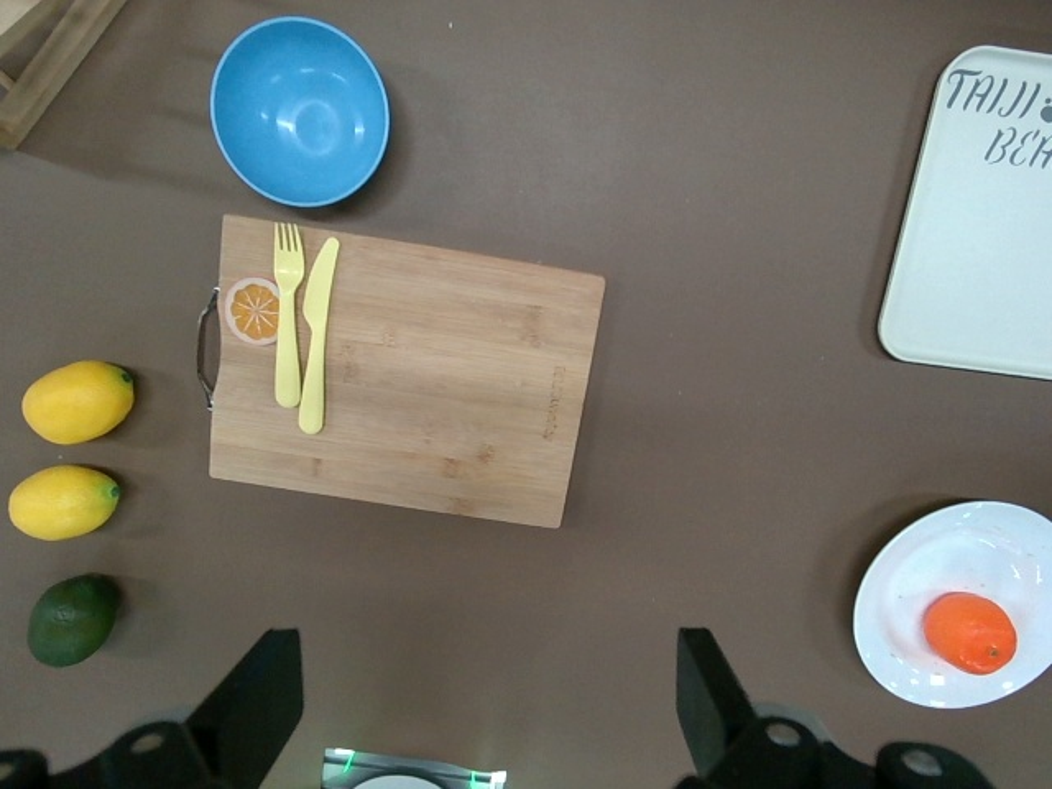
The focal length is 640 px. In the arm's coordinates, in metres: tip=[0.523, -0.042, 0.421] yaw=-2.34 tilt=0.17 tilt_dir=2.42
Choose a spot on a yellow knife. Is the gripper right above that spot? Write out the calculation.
Yellow knife: at (319, 286)
Going straight down, the gripper lands at: (515, 351)
Offset right in the image ≈ -0.166 m
Offset up in the image ≈ 0.061 m
Image right, in the arm's axes = (cos(yaw), sin(yaw)) = (cos(-2.34), sin(-2.34)) = (-0.696, -0.718)
Image up, in the arm's axes = (-sin(yaw), cos(yaw)) = (0.718, -0.696)
Move = offset right × image right + offset up × image up = -0.166 × (-0.696, -0.718) + 0.061 × (0.718, -0.696) = (0.159, 0.077) m
Goal = tip + move = (0.523, -0.042) + (0.159, 0.077) = (0.682, 0.035) m
Distance to move = √(0.159² + 0.077²) = 0.177 m
Lined up (within 0.02 m)? 0.177 ≥ 0.02, so no
